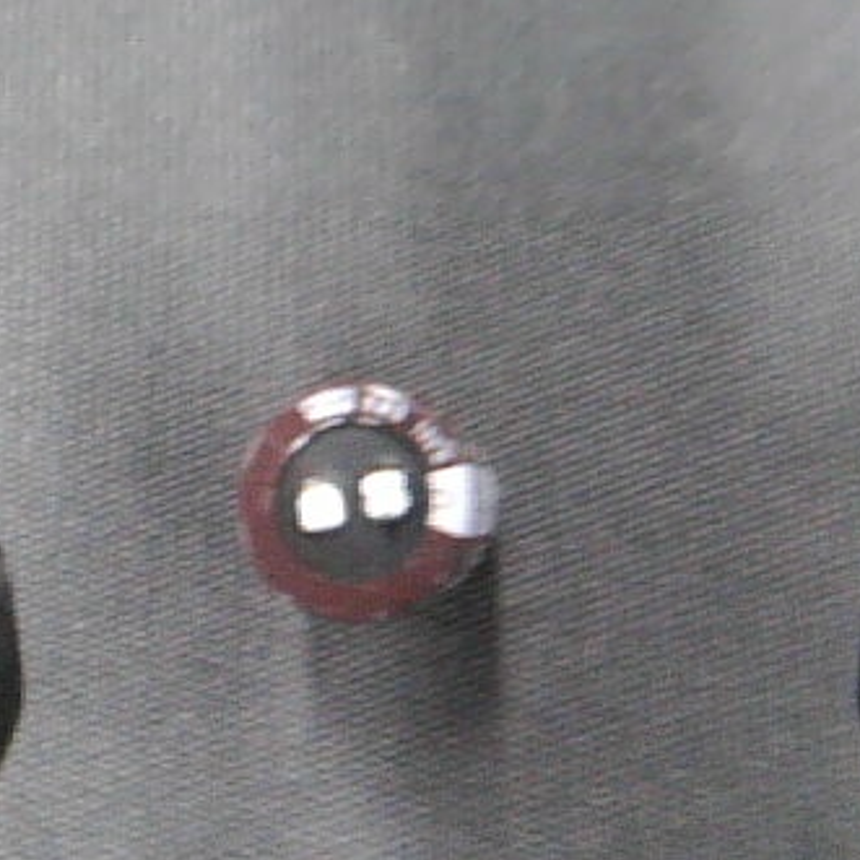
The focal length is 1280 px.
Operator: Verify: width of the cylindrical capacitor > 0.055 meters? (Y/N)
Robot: N
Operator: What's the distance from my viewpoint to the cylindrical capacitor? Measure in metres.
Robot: From the viewpoint of this photo, the cylindrical capacitor is 0.165 meters away.
